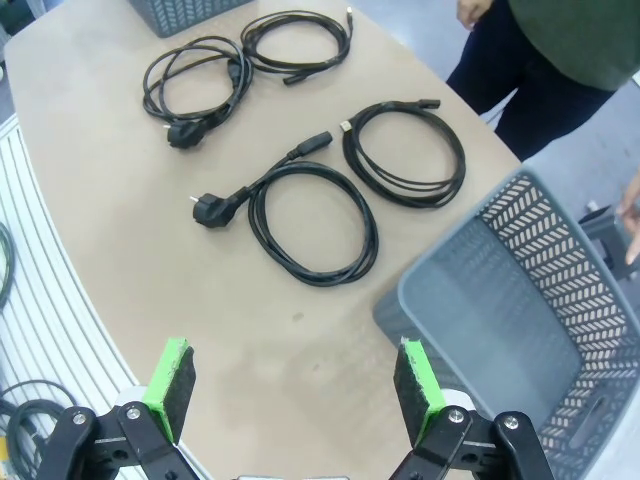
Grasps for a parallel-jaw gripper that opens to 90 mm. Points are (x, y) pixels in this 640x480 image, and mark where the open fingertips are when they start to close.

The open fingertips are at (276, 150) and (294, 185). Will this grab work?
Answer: Yes

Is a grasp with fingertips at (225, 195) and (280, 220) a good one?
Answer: Yes

